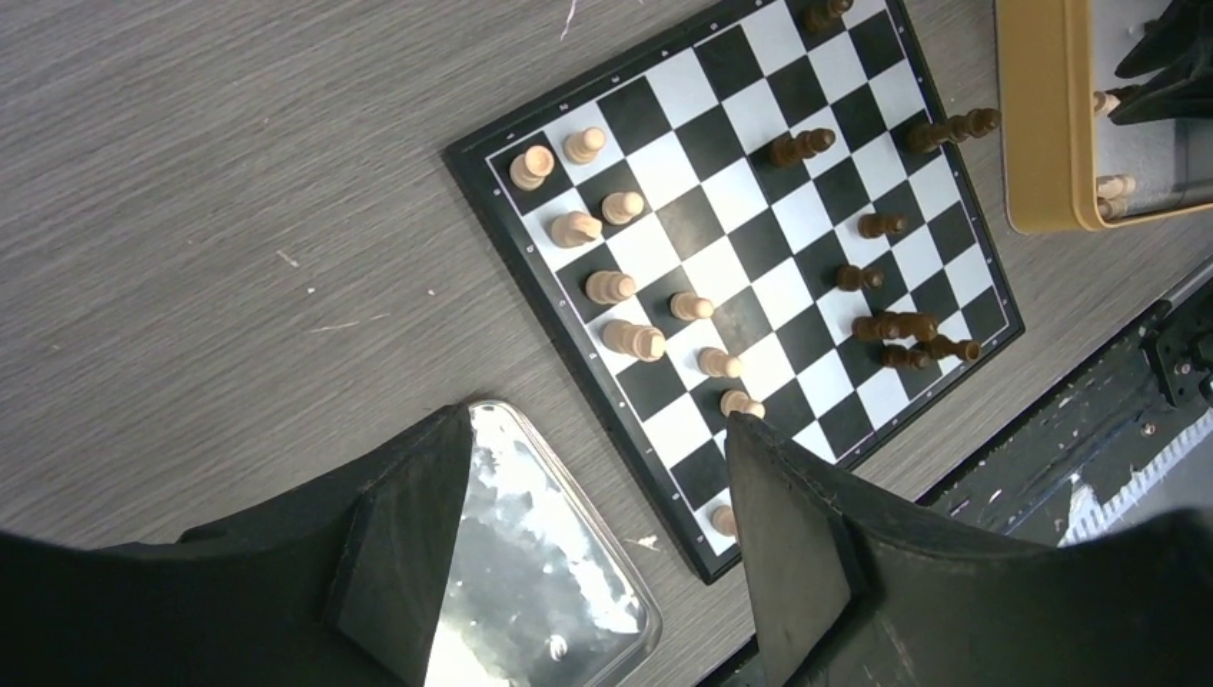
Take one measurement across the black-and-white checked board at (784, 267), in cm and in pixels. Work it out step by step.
Physical size ≈ 27.7 cm
Opposite edges: (648, 42), (887, 438)
Size in the image = sqrt((887 - 648)^2 + (438 - 42)^2) = 463 px
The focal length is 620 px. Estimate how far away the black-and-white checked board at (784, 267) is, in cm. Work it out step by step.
Distance from the camera = focal length * physical size / size in the image = 620 * 27.7 / 463 = 37.1 cm
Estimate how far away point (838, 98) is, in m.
0.36
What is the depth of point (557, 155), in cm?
31.0
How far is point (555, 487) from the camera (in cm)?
34.0
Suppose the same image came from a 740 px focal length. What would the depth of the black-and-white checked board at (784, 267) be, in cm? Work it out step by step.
Distance from the camera = focal length * physical size / size in the image = 740 * 27.7 / 463 = 44.3 cm
